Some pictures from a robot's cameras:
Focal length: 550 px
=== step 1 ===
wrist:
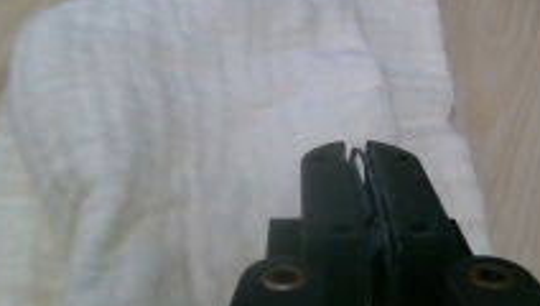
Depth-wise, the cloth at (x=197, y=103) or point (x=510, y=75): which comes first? the cloth at (x=197, y=103)
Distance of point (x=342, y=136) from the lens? ~16.3 centimeters
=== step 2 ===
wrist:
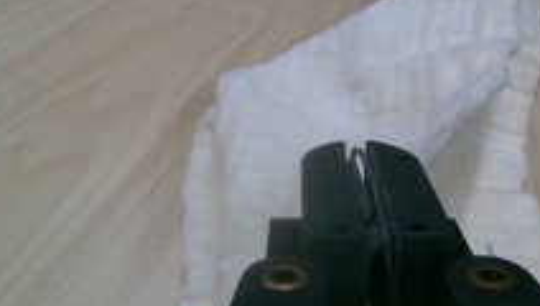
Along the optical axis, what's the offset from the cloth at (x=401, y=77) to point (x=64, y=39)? ~5.5 centimeters
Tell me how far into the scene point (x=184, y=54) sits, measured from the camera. ~25.3 centimeters
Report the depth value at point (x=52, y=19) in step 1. ~17.1 centimeters
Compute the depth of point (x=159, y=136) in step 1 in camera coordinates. ~15.8 centimeters
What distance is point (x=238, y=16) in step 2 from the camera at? ~27.9 centimeters
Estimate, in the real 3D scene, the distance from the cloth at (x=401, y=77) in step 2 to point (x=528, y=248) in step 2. ~8.8 centimeters
